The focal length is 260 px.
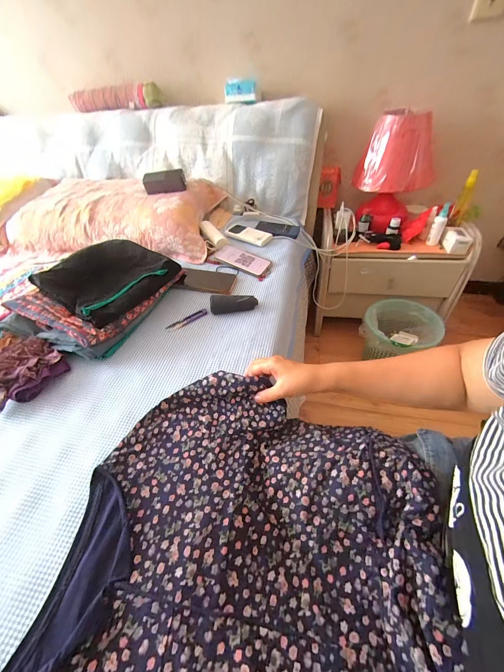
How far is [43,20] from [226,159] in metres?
0.891

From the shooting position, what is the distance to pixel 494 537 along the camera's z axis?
0.200 metres

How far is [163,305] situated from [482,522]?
2.084ft

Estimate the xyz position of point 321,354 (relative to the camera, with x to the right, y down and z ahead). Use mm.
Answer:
(316, 86, 1196)

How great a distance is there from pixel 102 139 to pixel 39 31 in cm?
49.1

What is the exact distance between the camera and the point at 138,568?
12.17 inches

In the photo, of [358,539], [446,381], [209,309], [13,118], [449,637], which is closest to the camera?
[449,637]

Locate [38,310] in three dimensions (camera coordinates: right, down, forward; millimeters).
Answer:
(-418, -49, 517)

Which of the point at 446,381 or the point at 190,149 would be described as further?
the point at 190,149

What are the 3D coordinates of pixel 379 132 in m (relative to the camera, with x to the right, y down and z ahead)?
(0.406, -0.647, 0.840)

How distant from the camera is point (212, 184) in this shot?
0.935 metres

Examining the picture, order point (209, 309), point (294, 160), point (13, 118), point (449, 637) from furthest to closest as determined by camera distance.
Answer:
point (13, 118) → point (294, 160) → point (209, 309) → point (449, 637)

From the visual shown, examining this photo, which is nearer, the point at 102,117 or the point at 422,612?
the point at 422,612

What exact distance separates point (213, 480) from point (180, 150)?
1081mm

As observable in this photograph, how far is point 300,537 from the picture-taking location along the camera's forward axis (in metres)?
0.352

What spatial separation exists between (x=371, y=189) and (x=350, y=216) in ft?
0.334

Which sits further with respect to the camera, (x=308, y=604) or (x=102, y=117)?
(x=102, y=117)

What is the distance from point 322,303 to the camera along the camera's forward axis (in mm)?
1103

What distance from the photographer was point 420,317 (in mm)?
986

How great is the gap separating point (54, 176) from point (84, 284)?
936mm

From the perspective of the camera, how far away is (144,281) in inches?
23.89

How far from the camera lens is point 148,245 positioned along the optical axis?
2.587 feet

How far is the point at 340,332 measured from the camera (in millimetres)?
1230
